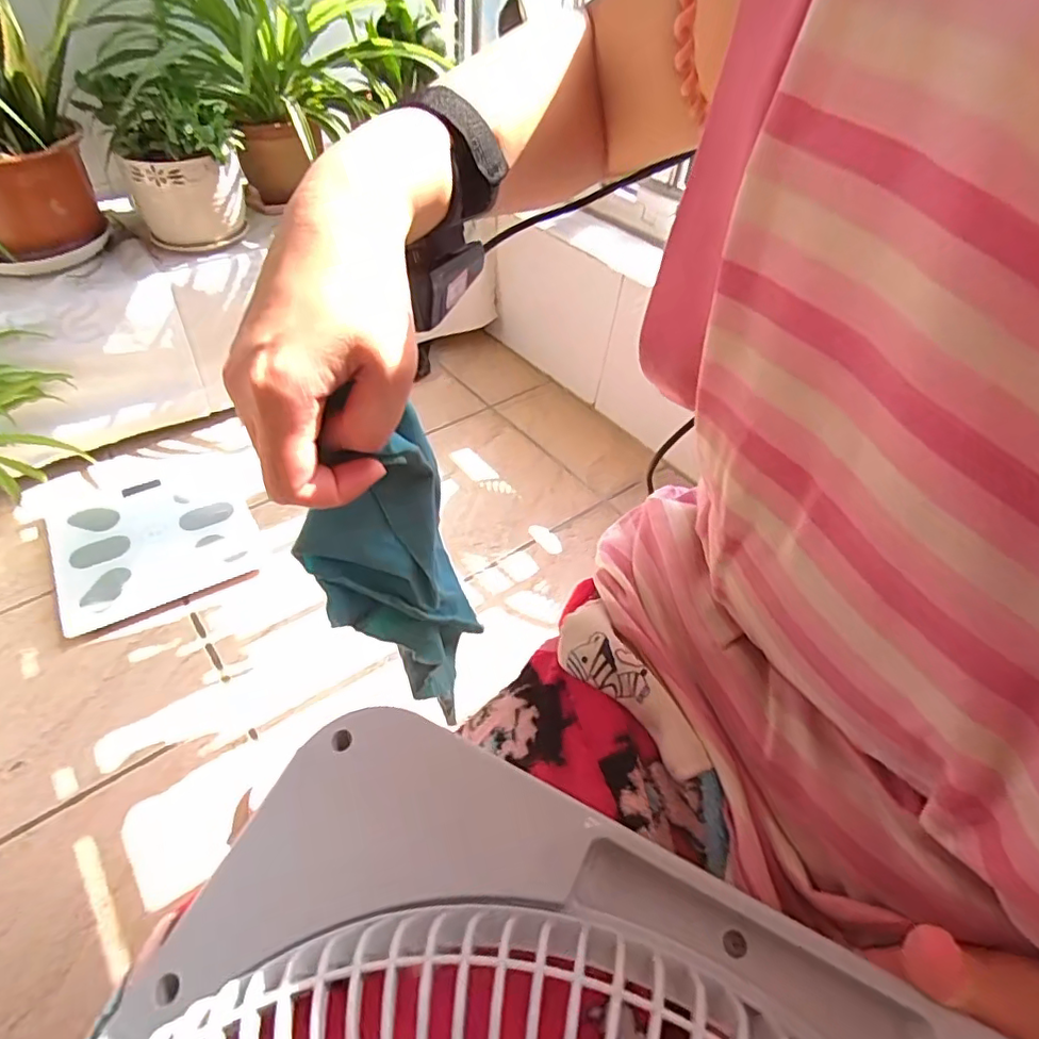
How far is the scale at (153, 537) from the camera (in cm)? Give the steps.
Opposite edges: (49, 556), (247, 492)
Actual span ≈ 30.0 cm
Span in pixels = √((247 − 49)² + (556 − 492)²) = 208 px
Focal length ≈ 610 px
Depth = focal length × actual span ÷ span in pixels = 610 × 30.0 ÷ 208 = 88.0 cm
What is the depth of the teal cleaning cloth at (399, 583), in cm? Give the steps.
Opposite edges: (379, 451), (453, 723)
Actual span ≈ 14.8 cm
Span in pixels = √((453 − 379)² + (723 − 451)²) = 282 px
Depth = focal length × actual span ÷ span in pixels = 610 × 14.8 ÷ 282 = 32.0 cm
